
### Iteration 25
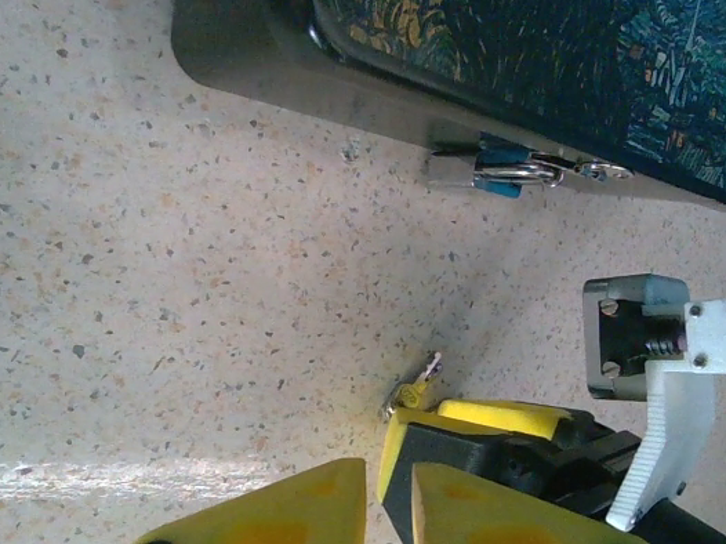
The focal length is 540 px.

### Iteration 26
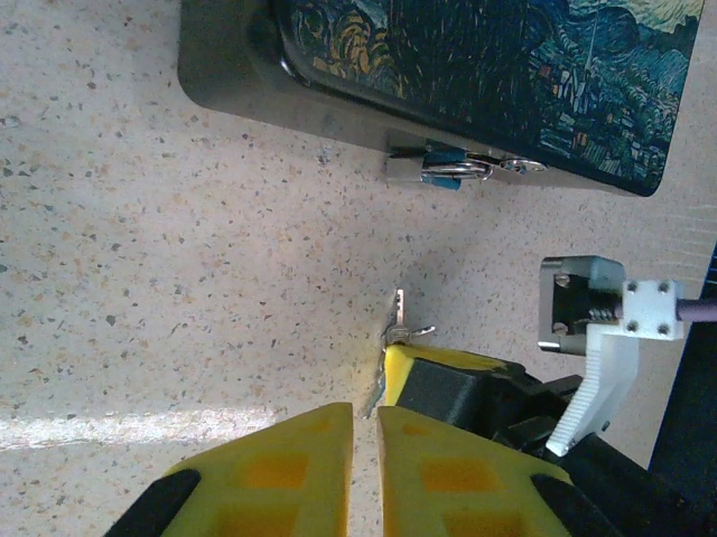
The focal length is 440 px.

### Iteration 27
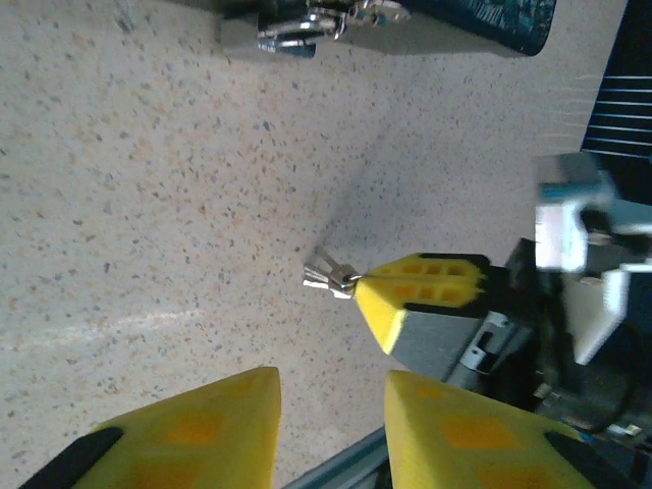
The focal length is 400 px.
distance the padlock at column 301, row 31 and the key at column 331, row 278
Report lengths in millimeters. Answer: 157mm
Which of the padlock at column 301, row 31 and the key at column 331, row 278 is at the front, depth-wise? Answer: the padlock
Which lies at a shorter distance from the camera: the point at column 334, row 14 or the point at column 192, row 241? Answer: the point at column 334, row 14
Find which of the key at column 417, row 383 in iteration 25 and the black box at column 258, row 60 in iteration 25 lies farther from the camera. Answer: the key
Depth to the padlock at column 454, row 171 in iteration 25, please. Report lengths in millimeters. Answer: 211mm
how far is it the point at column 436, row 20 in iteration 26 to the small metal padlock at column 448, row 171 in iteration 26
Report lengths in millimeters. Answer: 83mm
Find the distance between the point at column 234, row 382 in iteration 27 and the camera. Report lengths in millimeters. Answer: 81mm
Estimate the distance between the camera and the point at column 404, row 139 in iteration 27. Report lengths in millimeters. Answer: 279mm
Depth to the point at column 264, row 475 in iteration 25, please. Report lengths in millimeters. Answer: 214mm
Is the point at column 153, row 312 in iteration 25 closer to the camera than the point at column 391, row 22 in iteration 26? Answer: no
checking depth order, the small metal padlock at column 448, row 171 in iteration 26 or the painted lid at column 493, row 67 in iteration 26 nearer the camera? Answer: the painted lid
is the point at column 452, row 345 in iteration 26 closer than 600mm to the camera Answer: yes
